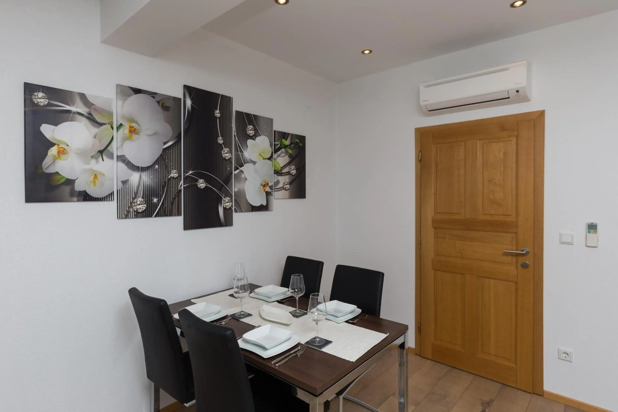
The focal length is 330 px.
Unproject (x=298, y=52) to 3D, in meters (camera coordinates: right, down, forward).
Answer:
(-0.09, -1.35, 2.94)

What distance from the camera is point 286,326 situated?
74.3 inches

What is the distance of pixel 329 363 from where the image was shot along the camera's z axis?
4.88ft

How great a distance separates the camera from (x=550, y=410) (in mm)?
2377

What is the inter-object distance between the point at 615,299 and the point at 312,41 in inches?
114

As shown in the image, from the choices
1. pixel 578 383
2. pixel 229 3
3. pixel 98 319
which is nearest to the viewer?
pixel 229 3

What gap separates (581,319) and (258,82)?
3.10m

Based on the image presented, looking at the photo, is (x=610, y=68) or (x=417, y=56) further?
(x=417, y=56)

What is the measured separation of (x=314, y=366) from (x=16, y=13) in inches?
89.3

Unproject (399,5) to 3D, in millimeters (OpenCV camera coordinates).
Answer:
(594, -1317, 2199)

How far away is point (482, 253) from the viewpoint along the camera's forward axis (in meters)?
2.83

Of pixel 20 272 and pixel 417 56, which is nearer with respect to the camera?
pixel 20 272

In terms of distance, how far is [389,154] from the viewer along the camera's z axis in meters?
3.37

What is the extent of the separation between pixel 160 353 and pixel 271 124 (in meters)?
2.02

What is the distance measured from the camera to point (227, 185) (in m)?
2.66

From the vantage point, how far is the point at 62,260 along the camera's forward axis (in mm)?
1851

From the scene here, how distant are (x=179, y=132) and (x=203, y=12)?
853 millimetres

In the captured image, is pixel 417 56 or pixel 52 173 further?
pixel 417 56

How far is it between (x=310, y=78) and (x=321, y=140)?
0.64 m

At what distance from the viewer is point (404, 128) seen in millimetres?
3258

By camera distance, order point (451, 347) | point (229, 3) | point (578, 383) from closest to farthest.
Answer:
point (229, 3) < point (578, 383) < point (451, 347)

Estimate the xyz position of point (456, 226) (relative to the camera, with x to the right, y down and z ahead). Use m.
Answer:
(1.31, 0.18, 2.96)

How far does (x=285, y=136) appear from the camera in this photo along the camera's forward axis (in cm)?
317
